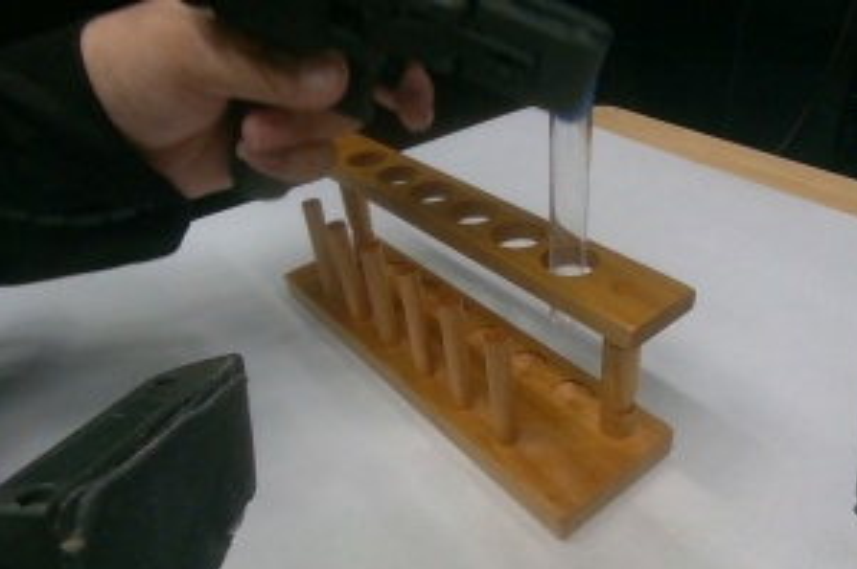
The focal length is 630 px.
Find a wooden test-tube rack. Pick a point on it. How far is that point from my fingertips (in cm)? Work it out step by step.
Where the fingertips would meet: pixel (540, 380), depth ≈ 11.2 cm
Wooden test-tube rack: pixel (553, 426), depth ≈ 27.0 cm
Ahead = object depth - fingertip depth = 27.0 - 11.2 = 15.8 cm
Right of the fingertips ≈ 1.8 cm
Down from the fingertips ≈ 2.9 cm
Straight-line distance = √(ahead² + right² + down²) = √(15.8² + 1.8² + 2.9²) = 16.2 cm
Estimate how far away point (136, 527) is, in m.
0.064
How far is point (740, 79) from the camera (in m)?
1.412
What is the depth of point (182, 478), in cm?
7.2
